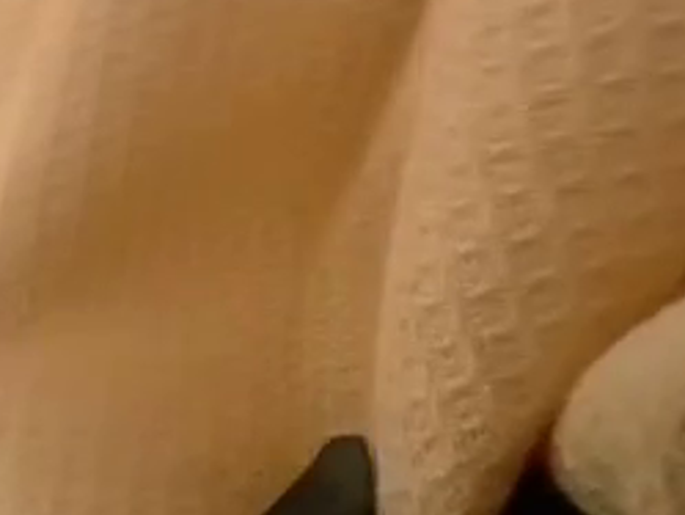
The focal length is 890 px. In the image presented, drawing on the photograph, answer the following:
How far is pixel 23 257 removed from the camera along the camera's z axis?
0.123 metres

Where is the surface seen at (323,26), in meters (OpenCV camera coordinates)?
(-0.003, -0.031, 0.124)

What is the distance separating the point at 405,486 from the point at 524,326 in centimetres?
1.9

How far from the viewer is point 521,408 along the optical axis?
8.4cm

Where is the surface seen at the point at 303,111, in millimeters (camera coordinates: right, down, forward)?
(-5, -20, 125)

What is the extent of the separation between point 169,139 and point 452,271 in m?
0.053

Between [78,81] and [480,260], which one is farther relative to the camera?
[78,81]

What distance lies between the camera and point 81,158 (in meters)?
0.122

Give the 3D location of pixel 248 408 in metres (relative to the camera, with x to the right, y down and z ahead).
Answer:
(-0.013, 0.020, 0.117)

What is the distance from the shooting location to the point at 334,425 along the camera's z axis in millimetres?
116

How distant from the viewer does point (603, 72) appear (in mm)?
86

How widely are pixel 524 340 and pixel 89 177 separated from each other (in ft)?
0.220

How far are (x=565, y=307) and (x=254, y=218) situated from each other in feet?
0.177

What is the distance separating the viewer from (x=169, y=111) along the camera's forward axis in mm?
123

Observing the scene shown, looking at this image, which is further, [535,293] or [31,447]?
[31,447]

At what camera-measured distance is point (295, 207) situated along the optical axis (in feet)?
0.415

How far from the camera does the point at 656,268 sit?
0.086m

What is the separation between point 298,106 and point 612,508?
71 millimetres

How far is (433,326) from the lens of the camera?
0.285ft

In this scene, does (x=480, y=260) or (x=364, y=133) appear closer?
(x=480, y=260)

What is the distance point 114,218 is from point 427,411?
5.8 centimetres
